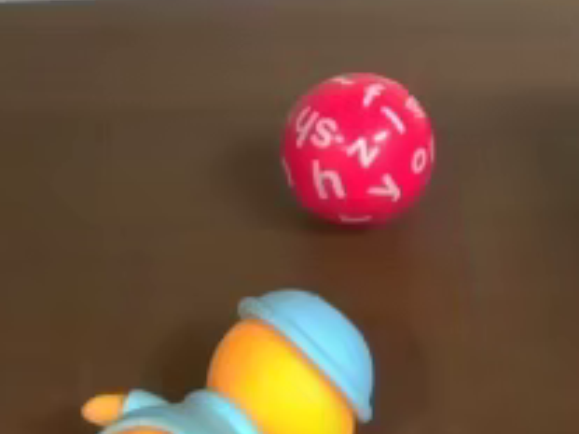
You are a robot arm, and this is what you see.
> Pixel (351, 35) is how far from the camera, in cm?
56.4 centimeters
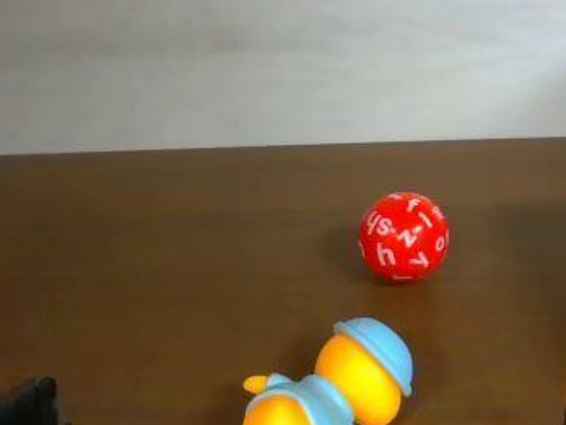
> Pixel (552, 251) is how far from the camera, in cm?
40.6 centimeters
